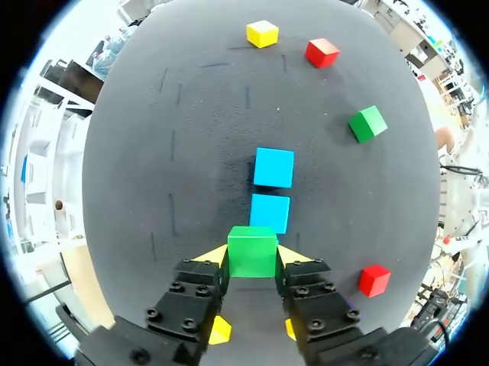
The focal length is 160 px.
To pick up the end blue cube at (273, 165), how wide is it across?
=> roughly 30 millimetres
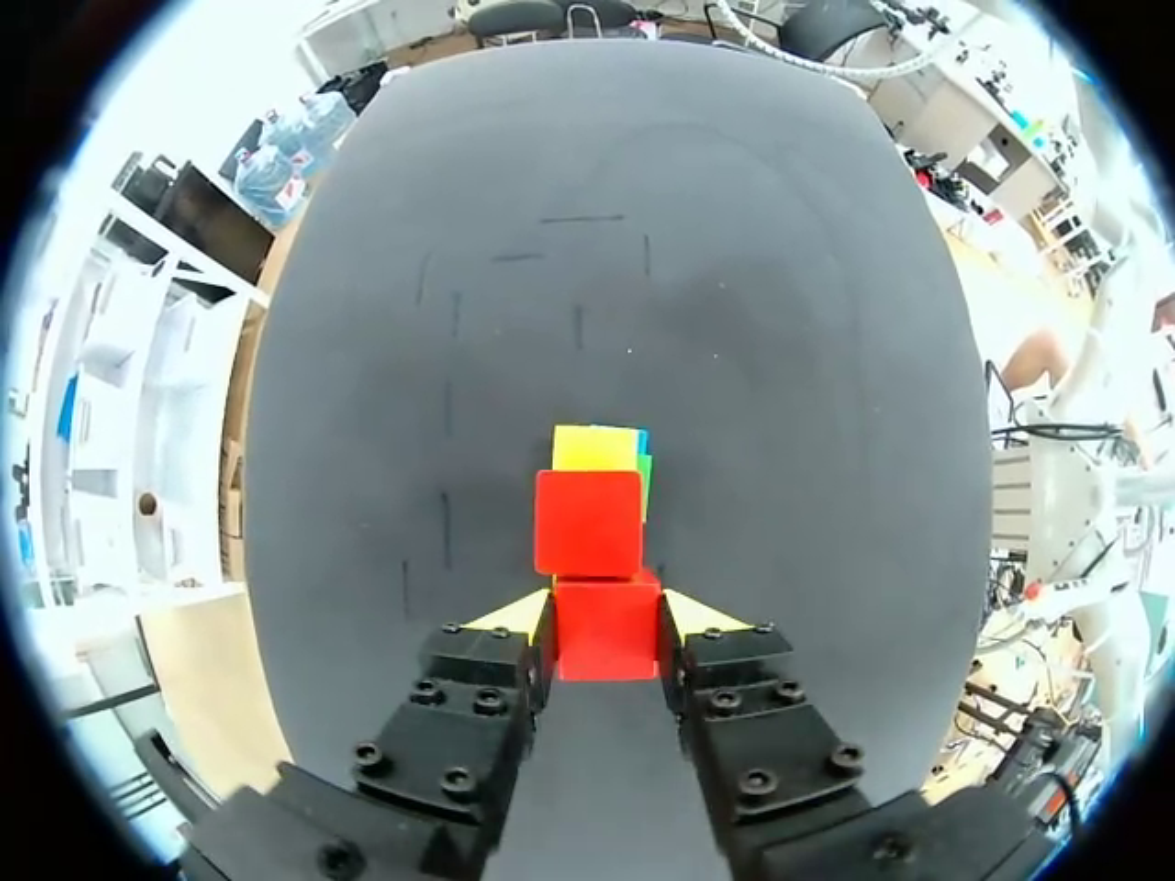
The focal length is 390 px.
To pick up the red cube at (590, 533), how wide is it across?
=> roughly 30 millimetres
